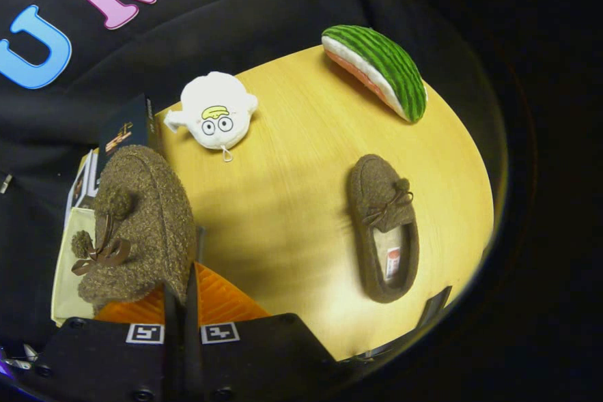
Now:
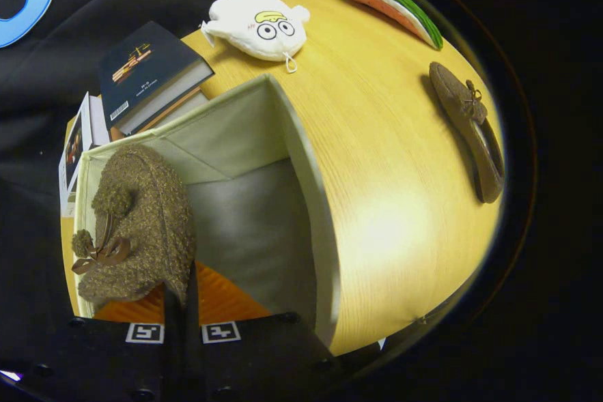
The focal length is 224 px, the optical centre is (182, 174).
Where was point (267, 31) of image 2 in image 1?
[208, 127]
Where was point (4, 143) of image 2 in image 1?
[30, 163]
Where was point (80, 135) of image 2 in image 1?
[84, 176]
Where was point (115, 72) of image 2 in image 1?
[107, 143]
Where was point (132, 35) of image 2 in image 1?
[128, 107]
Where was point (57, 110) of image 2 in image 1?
[75, 146]
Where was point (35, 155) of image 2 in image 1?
[54, 176]
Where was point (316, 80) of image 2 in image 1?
[244, 167]
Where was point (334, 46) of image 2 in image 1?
[278, 133]
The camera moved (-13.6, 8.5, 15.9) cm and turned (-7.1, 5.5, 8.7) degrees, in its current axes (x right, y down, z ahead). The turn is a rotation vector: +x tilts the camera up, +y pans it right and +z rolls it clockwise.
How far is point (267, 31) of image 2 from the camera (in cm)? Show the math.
Match in image 1: (208, 127)
Lens distortion: too large to triangulate
Depth by eye ≈ 25.1 cm
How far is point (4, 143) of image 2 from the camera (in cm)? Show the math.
Match in image 1: (30, 163)
Lens distortion: too large to triangulate
Depth by eye ≈ 66.0 cm
